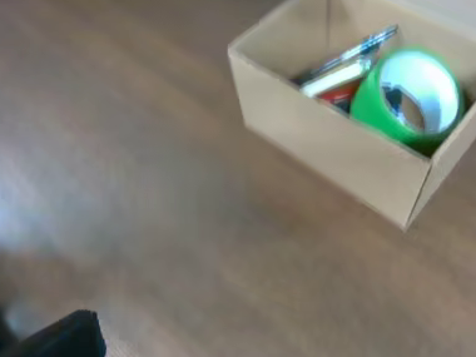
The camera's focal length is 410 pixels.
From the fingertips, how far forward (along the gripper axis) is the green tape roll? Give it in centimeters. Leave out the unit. 34.1
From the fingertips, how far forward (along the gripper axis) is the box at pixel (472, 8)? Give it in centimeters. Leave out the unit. 33.2
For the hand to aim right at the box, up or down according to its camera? up
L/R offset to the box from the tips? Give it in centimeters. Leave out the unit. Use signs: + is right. 16.0
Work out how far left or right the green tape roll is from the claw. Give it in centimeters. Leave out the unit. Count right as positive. 11.3
